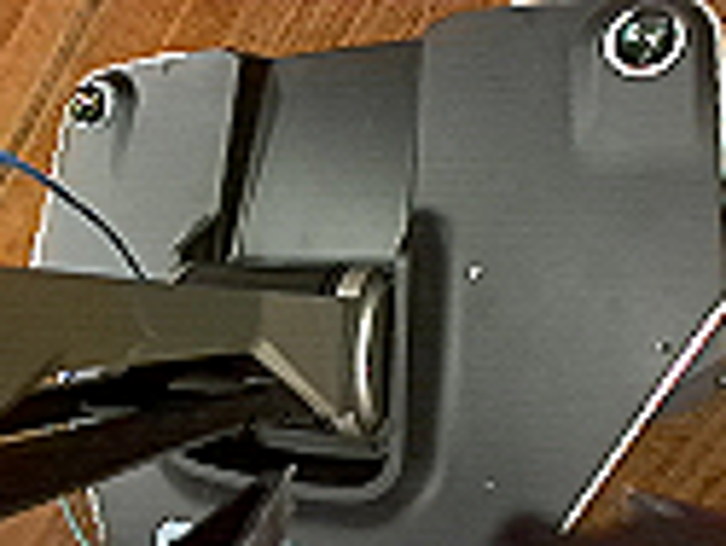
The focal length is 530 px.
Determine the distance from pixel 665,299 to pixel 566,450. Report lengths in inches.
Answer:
4.9 in.
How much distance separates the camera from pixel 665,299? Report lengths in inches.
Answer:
14.1 in.
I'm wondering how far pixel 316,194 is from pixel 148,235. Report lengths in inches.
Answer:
6.8 in.
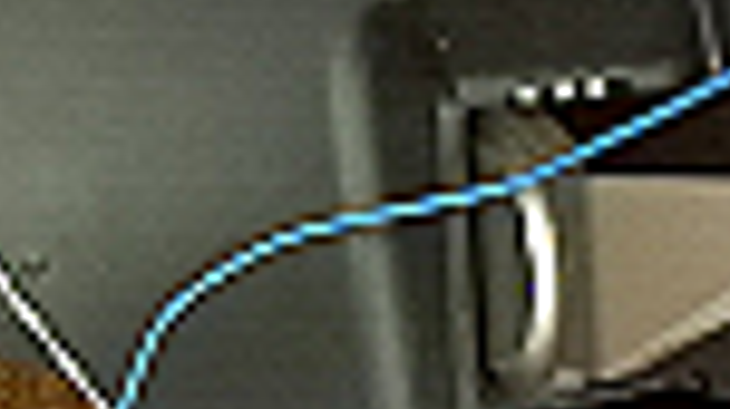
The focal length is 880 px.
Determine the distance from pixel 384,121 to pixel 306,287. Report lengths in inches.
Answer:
3.1 in.
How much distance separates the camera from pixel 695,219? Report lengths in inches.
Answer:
10.8 in.
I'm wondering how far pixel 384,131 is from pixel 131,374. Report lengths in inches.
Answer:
5.9 in.
